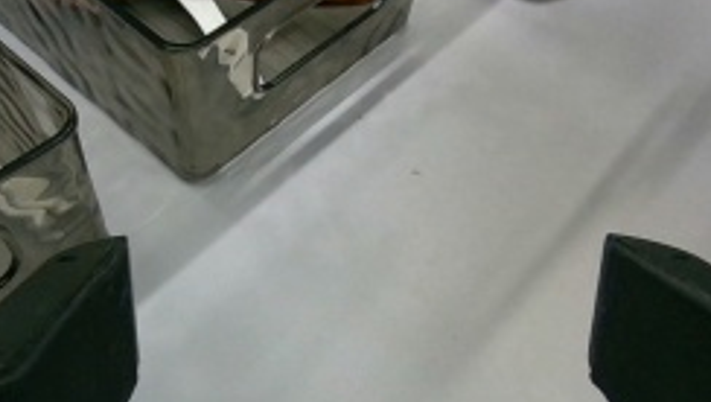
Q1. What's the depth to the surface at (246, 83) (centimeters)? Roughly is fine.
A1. 24 cm

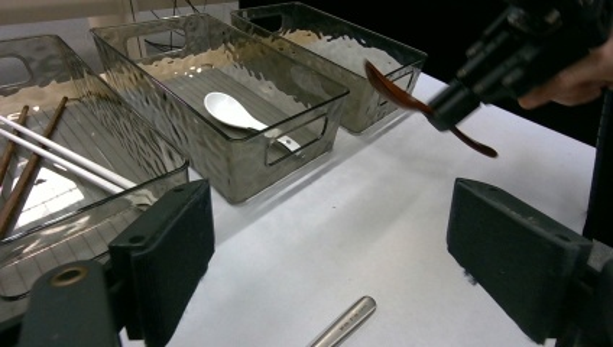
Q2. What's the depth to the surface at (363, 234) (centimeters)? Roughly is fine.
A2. 29 cm

